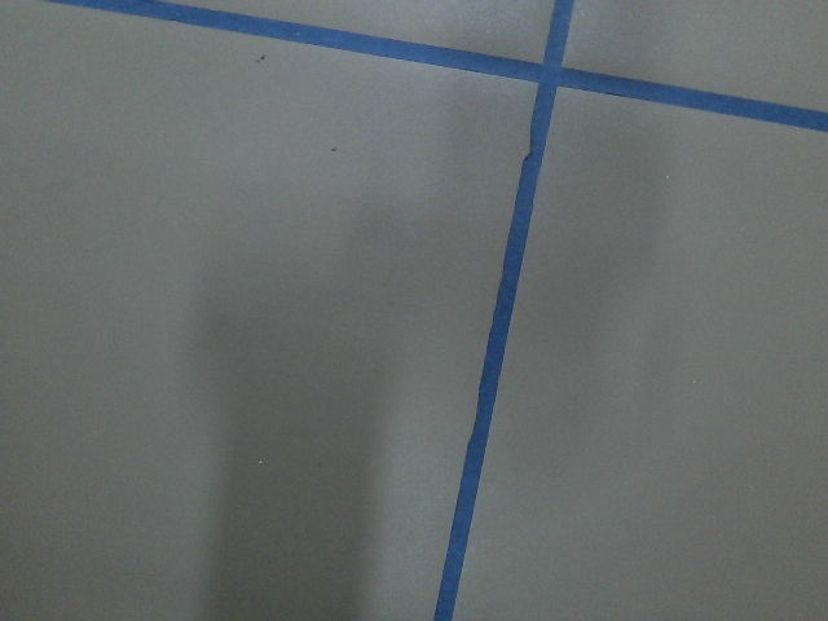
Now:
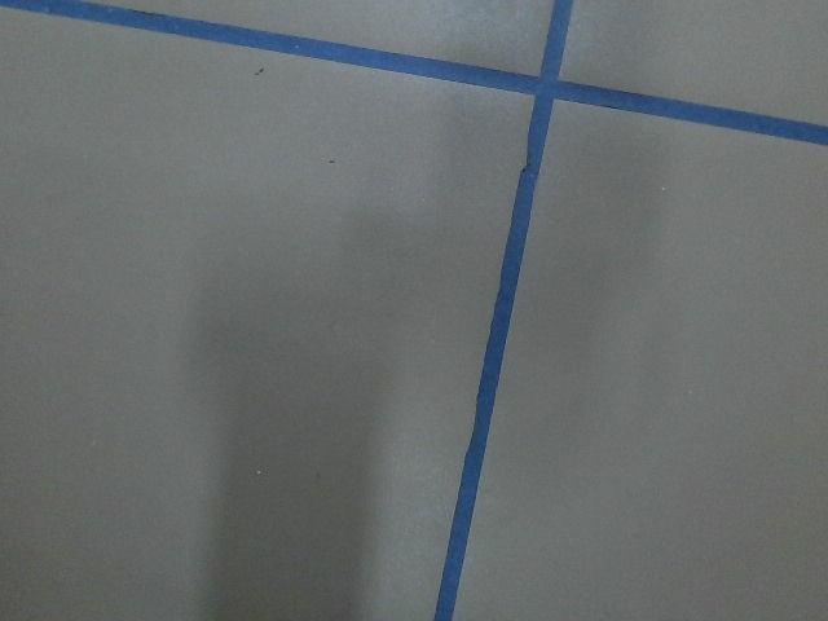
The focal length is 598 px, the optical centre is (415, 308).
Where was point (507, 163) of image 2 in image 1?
[510, 152]
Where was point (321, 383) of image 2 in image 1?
[323, 373]
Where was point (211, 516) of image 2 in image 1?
[213, 506]
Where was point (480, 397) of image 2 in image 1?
[482, 387]
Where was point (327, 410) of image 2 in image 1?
[329, 400]
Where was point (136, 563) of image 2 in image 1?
[138, 552]
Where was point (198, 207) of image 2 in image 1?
[199, 196]
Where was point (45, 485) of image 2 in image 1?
[47, 475]
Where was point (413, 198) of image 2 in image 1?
[415, 187]
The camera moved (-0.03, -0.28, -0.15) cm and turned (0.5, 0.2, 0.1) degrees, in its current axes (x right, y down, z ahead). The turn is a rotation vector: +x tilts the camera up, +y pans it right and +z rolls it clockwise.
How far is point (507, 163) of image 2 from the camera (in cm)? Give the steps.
In image 1: (510, 152)
Lens distortion: small
Corrected for the turn = (510, 152) rotated by (-0.5, -0.2, -0.1) degrees = (507, 157)
Disparity in y = 157 − 163 = -6 px, too small to triangulate
Depth ≈ 33.0 cm
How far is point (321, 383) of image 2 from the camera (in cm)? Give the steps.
In image 1: (323, 373)
Lens distortion: small
Corrected for the turn = (323, 373) rotated by (-0.5, -0.2, -0.1) degrees = (321, 378)
Disparity in y = 378 − 383 = -5 px, too small to triangulate
Depth ≈ 33.9 cm
